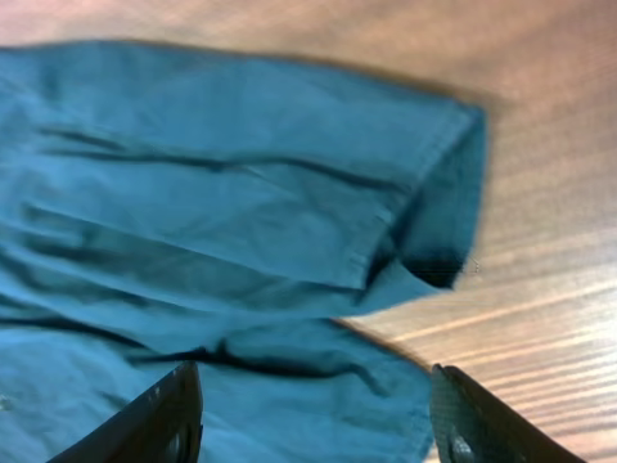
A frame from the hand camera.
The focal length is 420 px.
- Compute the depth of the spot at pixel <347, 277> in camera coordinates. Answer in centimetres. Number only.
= 29.6
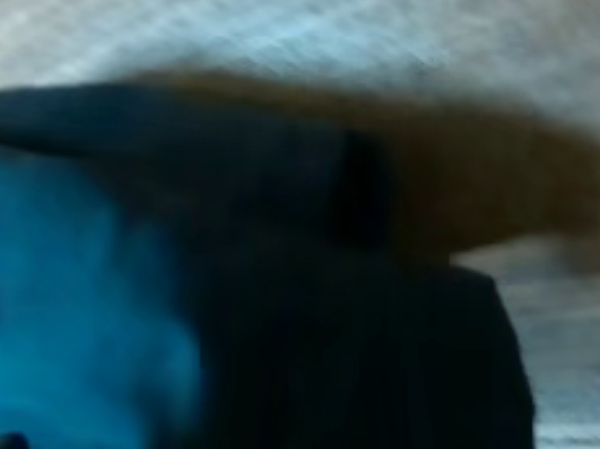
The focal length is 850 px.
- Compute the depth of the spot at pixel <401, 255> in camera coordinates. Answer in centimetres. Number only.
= 13.6
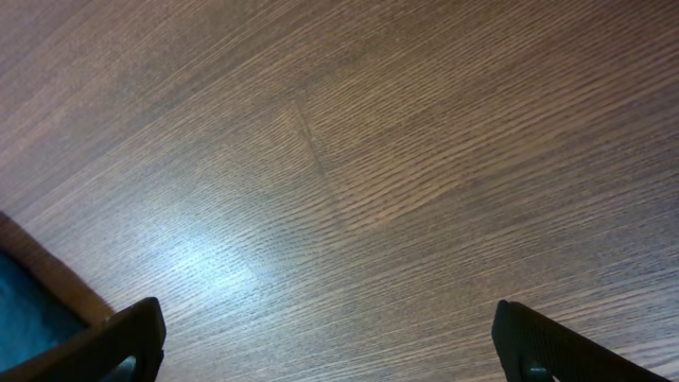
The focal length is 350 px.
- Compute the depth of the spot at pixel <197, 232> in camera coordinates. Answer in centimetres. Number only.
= 25.4
